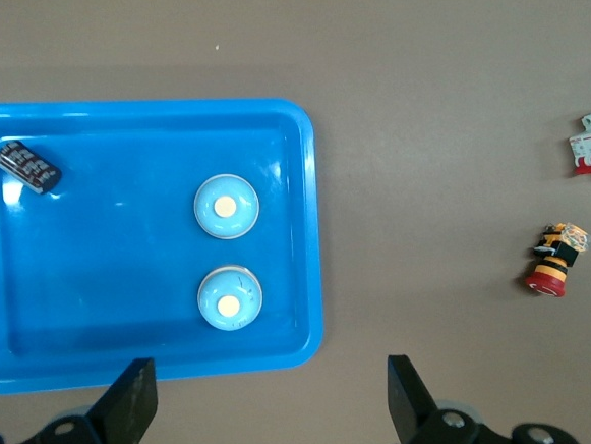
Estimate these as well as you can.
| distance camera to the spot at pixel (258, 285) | 16 inches |
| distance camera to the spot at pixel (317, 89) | 16 inches |
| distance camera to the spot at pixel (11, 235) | 15 inches |
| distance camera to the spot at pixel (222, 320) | 15 inches |
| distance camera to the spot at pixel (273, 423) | 16 inches |
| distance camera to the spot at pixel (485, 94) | 17 inches |
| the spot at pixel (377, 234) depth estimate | 17 inches |
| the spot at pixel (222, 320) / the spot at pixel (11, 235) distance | 9 inches |
